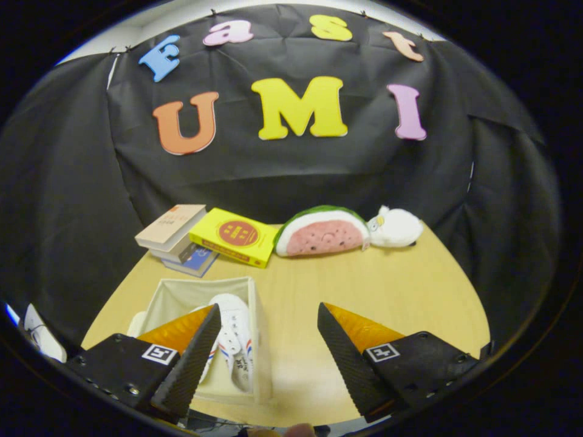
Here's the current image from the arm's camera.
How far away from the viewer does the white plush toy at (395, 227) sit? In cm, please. 57.0
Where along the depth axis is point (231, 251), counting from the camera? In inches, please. 21.8
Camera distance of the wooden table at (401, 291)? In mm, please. 430
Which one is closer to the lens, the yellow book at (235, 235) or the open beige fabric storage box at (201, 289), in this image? open beige fabric storage box
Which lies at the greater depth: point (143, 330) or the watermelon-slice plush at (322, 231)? watermelon-slice plush at (322, 231)
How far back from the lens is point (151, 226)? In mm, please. 592
